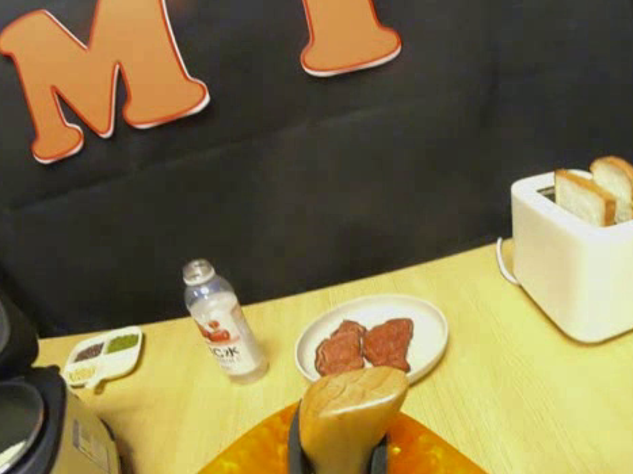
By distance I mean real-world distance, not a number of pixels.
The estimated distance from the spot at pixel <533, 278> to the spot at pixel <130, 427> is 58.3 cm.
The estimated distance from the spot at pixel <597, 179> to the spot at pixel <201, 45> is 60.3 cm.
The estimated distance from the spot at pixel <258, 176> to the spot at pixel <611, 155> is 67.6 cm.
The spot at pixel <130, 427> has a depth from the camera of 50.6 cm.
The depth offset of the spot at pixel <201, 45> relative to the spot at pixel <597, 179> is 20.3 cm.
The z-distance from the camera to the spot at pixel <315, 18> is 59.7 cm.
